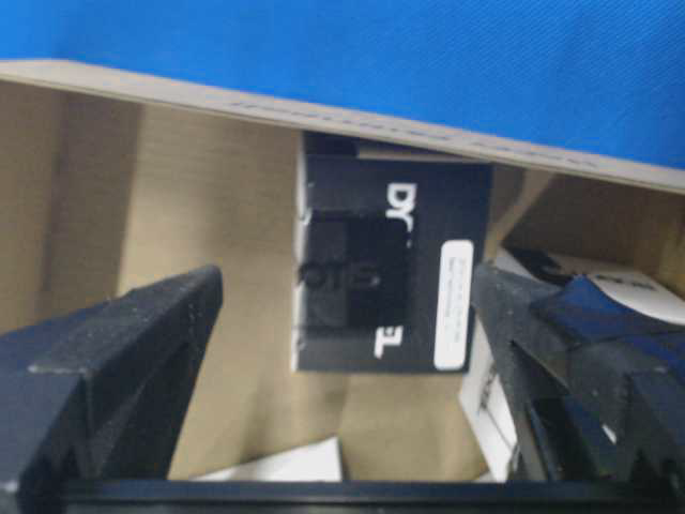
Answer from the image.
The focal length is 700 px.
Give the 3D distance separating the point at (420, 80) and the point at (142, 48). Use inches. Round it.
3 in
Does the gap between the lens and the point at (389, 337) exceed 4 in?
yes
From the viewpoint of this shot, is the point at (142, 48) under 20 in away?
yes
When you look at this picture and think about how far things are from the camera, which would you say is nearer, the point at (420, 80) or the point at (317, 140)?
the point at (317, 140)
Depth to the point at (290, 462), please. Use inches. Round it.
10 in
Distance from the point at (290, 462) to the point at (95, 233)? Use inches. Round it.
4 in
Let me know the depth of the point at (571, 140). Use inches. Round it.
9 in
